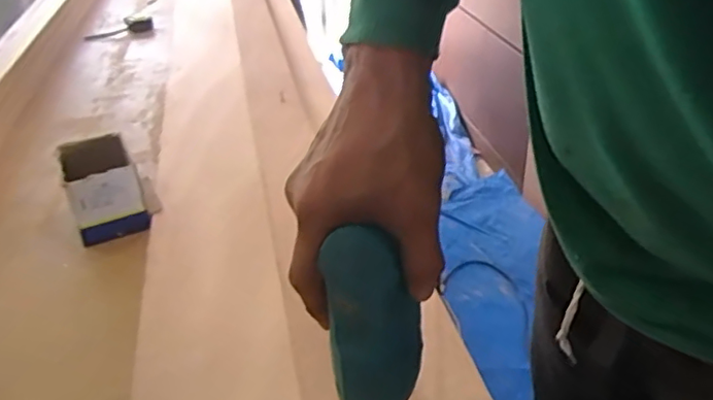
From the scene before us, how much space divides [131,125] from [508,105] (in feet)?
3.926

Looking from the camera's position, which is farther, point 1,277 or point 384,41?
point 1,277

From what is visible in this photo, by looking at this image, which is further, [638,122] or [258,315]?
[258,315]

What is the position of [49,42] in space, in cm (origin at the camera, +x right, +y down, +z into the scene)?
(-73.8, -37.9, 148.7)

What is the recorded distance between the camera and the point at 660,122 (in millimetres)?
248

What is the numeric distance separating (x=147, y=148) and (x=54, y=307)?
15.47 inches

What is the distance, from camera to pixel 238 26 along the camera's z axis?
1587 millimetres

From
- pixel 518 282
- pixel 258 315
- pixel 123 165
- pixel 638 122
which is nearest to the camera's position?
pixel 638 122

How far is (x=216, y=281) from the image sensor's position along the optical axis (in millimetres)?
771

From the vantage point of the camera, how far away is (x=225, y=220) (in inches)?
34.71

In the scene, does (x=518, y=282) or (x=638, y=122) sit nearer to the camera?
(x=638, y=122)

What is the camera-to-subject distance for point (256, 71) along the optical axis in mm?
1353

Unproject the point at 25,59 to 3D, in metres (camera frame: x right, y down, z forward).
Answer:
(-0.709, -0.302, 1.325)

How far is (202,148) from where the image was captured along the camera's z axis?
1080mm

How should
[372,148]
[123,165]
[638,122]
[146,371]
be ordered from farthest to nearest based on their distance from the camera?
[123,165], [146,371], [372,148], [638,122]

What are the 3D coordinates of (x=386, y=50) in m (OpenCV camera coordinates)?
(0.018, -0.086, 0.348)

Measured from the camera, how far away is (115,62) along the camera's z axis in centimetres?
154.3

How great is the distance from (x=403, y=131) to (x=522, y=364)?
1253mm

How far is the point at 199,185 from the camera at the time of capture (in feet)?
3.217

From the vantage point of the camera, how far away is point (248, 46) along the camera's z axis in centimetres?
147.3

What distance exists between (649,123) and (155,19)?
71.39 inches

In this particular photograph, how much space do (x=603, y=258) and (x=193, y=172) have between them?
748 millimetres

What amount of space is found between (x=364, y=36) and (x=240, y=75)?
1.032 m
